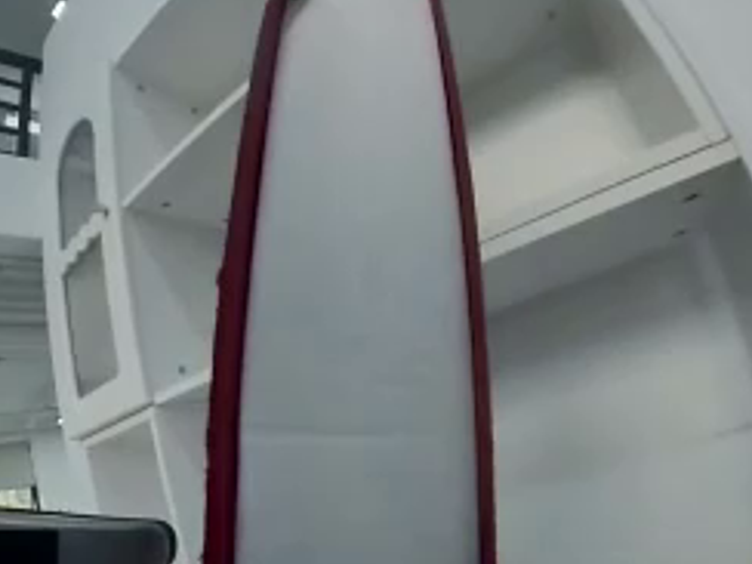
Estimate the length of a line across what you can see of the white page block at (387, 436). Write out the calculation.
Real size ≈ 4.4 cm
Edge pixels: (241, 436), (473, 436)
Size in the image = 473 − 241 = 232 px
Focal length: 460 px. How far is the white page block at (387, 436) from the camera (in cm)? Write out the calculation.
Depth = focal length × real size / size in the image = 460 × 4.4 / 232 = 8.7 cm
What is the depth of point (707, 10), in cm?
40.7
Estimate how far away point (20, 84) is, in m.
2.19
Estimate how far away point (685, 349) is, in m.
0.50
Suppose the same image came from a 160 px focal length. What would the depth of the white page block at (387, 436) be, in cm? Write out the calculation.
Depth = focal length × real size / size in the image = 160 × 4.4 / 232 = 3.0 cm
